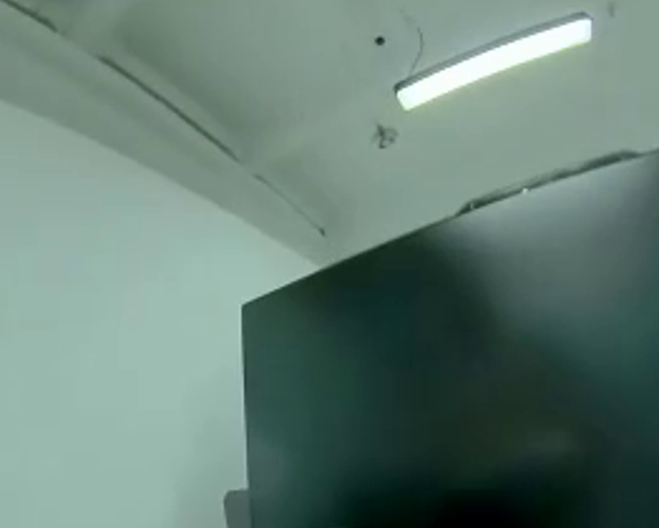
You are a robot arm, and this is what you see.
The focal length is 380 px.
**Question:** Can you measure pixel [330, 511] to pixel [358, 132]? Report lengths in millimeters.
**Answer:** 3305

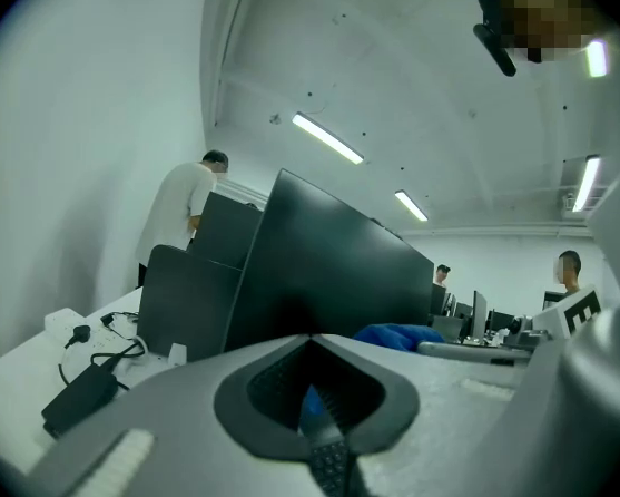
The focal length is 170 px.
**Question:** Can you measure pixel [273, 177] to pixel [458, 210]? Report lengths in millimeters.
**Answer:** 4280

